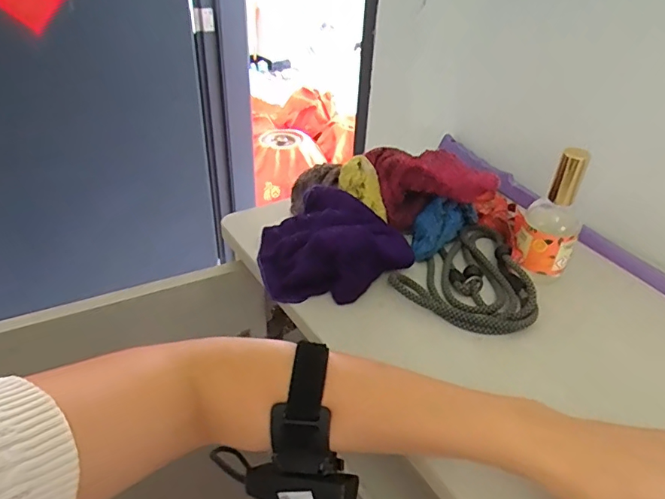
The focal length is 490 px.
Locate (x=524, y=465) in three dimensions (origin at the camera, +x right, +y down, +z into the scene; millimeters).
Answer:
(103, 116, 264)

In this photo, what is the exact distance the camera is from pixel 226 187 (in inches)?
74.22

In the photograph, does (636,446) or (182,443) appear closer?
(636,446)

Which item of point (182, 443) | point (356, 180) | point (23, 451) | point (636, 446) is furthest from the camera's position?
point (356, 180)

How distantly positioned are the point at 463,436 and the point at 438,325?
17.5 cm

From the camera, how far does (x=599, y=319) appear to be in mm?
508

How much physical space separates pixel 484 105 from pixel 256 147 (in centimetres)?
153.5

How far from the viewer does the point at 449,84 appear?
68.9cm

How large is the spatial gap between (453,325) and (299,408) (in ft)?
0.64

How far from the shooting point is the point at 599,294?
1.730ft

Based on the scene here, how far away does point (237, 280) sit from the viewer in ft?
1.86

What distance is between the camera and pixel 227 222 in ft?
1.86

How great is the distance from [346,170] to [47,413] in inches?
14.88

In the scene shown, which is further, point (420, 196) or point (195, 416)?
point (420, 196)

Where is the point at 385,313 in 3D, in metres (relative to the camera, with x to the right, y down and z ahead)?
(0.049, 0.059, 0.453)

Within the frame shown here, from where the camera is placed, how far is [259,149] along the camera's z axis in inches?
83.08

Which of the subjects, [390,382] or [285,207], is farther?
[285,207]

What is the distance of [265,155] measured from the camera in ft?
7.07

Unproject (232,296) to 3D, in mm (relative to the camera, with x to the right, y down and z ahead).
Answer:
(-116, 55, 576)

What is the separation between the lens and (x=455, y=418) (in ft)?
0.88

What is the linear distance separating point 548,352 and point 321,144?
2.19m

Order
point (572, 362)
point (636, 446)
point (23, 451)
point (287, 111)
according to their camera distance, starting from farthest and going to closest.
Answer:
point (287, 111), point (572, 362), point (636, 446), point (23, 451)

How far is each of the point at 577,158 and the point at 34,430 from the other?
1.427 ft
